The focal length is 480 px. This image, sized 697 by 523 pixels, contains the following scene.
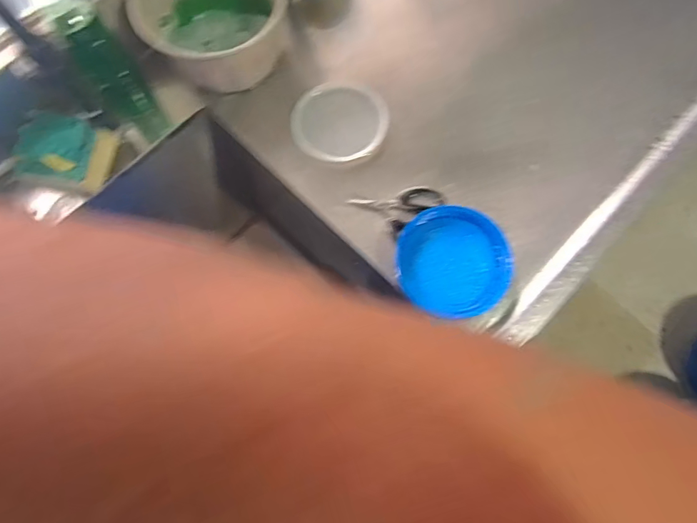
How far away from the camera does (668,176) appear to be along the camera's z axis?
1342 mm

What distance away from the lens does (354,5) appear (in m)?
0.79

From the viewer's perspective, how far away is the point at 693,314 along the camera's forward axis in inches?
52.17

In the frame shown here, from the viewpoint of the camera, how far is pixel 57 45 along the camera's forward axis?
461mm

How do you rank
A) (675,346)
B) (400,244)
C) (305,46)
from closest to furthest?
(400,244) < (305,46) < (675,346)

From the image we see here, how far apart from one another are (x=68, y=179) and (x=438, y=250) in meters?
0.42

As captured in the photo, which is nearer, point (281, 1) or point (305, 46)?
point (281, 1)

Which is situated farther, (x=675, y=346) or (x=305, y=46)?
(x=675, y=346)

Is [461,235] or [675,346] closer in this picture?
[461,235]

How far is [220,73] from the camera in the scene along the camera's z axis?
55.3 centimetres

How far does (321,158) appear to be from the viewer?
0.59 m

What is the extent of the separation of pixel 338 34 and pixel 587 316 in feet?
3.33

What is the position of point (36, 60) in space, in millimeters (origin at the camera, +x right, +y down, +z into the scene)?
(-298, -192, 461)

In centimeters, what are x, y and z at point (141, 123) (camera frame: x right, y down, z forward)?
(-27.1, -18.1, 63.3)

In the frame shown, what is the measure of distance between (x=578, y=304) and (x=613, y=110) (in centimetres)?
81.7

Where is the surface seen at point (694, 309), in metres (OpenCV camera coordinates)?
(0.949, 0.132, 1.326)

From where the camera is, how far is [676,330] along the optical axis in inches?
51.98

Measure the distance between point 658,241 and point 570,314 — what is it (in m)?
0.34

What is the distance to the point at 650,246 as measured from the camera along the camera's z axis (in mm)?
1392

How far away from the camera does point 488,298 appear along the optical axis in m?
0.51

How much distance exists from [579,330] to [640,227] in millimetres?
347

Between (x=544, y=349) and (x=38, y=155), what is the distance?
4.155 ft

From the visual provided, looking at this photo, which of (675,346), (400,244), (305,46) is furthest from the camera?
(675,346)
